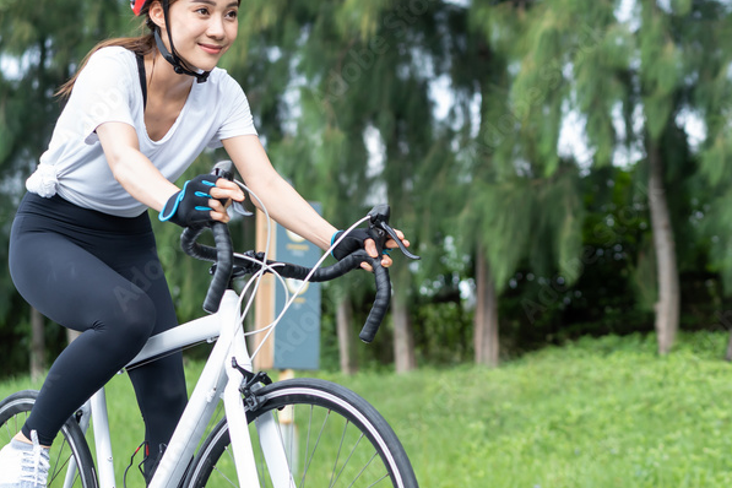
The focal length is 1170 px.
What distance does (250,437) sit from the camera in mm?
2828

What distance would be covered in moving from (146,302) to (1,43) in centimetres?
1485

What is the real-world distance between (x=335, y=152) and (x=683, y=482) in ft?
23.5

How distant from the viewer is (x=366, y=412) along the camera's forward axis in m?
2.59

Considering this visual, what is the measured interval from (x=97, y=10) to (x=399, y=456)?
15.3m

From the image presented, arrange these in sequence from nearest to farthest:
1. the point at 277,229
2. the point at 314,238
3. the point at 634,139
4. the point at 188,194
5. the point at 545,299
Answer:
the point at 188,194 → the point at 314,238 → the point at 277,229 → the point at 634,139 → the point at 545,299

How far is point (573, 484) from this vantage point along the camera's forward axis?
8091 mm

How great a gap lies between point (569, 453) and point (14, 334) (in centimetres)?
1529

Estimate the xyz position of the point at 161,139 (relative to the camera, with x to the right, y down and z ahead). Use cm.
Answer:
(-56, -29, 328)

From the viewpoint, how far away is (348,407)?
2.64 metres

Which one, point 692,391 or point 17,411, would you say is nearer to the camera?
point 17,411

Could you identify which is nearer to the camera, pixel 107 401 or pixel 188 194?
pixel 188 194

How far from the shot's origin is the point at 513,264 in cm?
1354

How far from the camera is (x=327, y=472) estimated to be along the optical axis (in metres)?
3.78

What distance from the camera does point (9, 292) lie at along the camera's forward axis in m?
18.7

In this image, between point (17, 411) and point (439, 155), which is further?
point (439, 155)

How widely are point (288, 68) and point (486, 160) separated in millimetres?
2917

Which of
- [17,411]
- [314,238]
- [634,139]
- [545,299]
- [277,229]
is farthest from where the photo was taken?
[545,299]

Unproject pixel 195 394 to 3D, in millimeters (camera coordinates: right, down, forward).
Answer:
(-428, 379, 2974)

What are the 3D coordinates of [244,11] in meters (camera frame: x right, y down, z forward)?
(-1.46, -2.80, 14.40)

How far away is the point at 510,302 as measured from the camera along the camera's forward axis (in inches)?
630

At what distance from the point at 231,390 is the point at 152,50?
38.5 inches

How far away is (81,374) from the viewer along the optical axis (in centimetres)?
317
